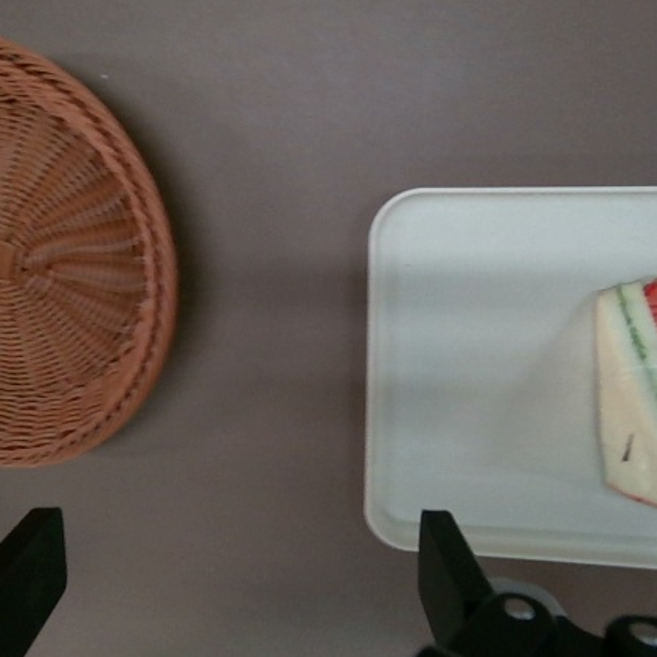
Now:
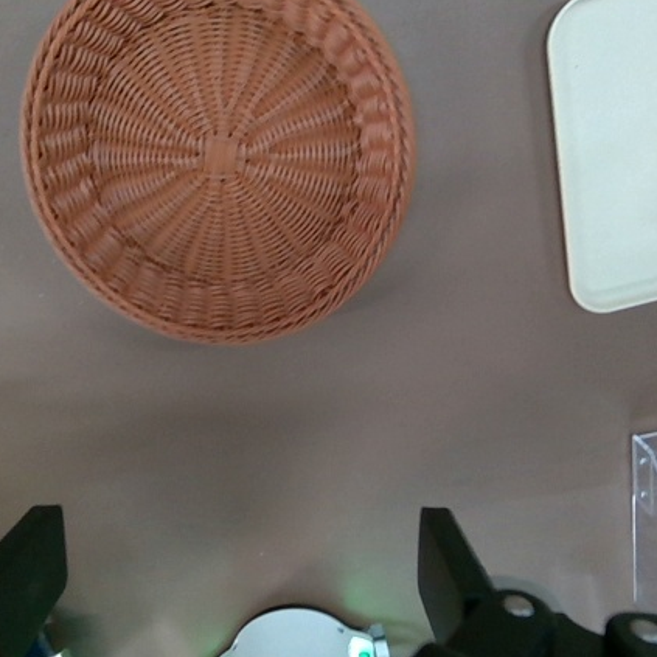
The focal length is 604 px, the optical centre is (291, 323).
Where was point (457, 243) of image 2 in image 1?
[248, 419]
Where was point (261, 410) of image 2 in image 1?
hidden
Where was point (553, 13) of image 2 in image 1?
[383, 200]
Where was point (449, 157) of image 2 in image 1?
[250, 324]
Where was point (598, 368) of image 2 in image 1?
[394, 608]
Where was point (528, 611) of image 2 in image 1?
on the gripper
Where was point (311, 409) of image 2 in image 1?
[68, 546]
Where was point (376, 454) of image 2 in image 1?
[131, 619]
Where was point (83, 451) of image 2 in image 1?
out of view
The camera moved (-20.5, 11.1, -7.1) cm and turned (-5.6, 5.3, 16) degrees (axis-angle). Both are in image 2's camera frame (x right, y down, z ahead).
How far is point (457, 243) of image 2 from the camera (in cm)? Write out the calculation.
Same point in image 1: (248, 419)
Lens distortion: small
Corrected for the turn = (248, 419) rotated by (5.6, -5.3, -16) degrees = (213, 376)
Parallax in x = 213 − 457 = -244 px
Pixels from centre = 213 − 291 = -78 px
Depth = (focal length × move right − pixels from centre × move ahead) ÷ parallax = (604 × (-20.5) − (-78) × (-7.1)) ÷ (-244) = (-12382 − 553.8) ÷ (-244) = -12935.8 ÷ (-244) = 53.0 cm
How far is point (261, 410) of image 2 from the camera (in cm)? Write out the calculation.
Same point in image 1: hidden, so can't triangulate
Depth by eye ≈ 59.0 cm
